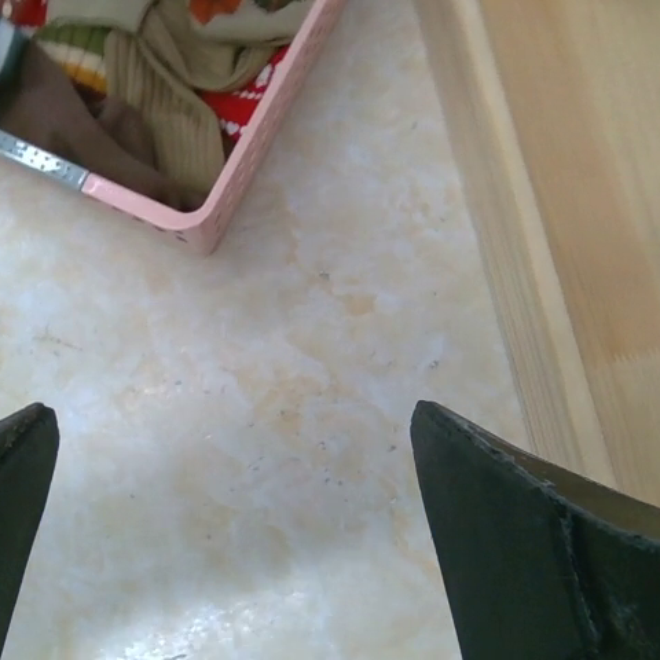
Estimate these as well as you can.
### Hand placement for shoving the brown sock at <32, 106> toward the gripper: right or left side of it, from the camera's view?
Left.

### If you swept your gaze across the photo from one side edge to the other, which edge, left or right, should you start from to reach the brown sock at <32, 106> as late as possible?
Right.

### To spot the basket at <198, 227> near the beginning of an edge-to-edge sweep of the photo, should the sweep begin at the left or right edge?
Left.

### Compared with panning right, does panning the camera left carry more or less chance of the basket at <198, 227> blocking the middle of the view?
More.

